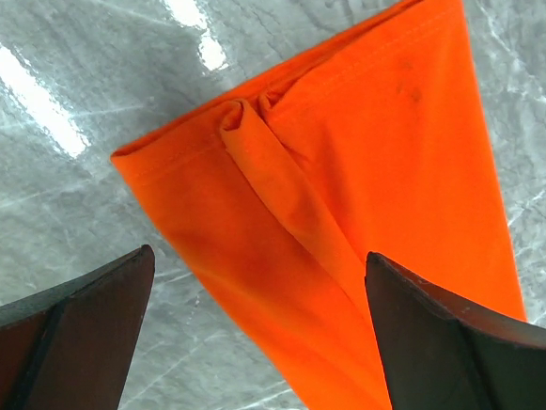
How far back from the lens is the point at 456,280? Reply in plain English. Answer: The z-distance from the camera to the point at 456,280 is 28.3 centimeters.
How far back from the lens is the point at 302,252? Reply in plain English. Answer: The z-distance from the camera to the point at 302,252 is 23.6 centimeters.
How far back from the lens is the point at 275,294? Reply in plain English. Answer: The z-distance from the camera to the point at 275,294 is 24.3 centimeters.
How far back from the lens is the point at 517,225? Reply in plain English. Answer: The z-distance from the camera to the point at 517,225 is 28.4 centimeters.
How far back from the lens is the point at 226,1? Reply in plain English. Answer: The z-distance from the camera to the point at 226,1 is 17.9 centimeters.
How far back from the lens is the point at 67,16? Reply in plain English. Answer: The z-distance from the camera to the point at 67,16 is 16.5 centimeters.
